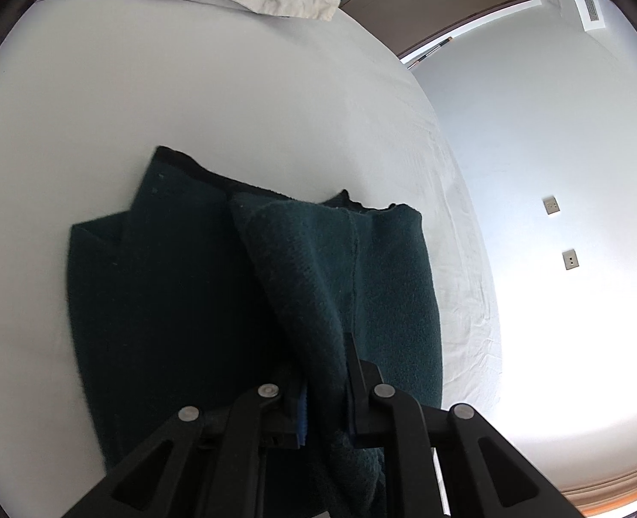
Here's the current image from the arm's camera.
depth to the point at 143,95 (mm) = 155
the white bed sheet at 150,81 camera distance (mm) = 162
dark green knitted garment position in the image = 159,317
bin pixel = not in this picture
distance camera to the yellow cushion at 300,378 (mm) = not in frame
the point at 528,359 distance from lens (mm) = 1065
